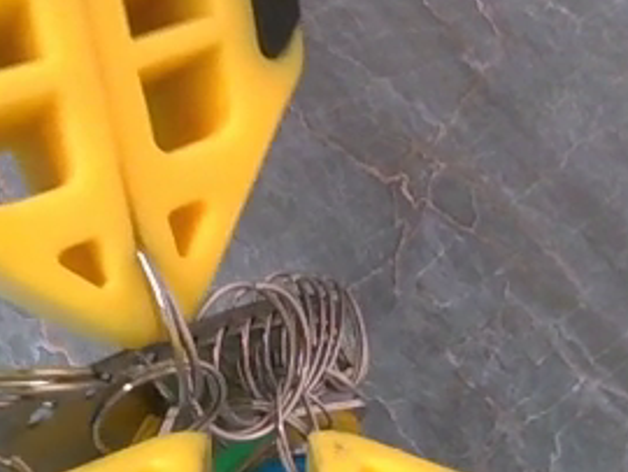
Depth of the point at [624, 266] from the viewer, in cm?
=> 30.4 centimetres
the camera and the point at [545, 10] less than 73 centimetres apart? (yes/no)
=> yes
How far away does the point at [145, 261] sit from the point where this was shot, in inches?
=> 4.0 inches
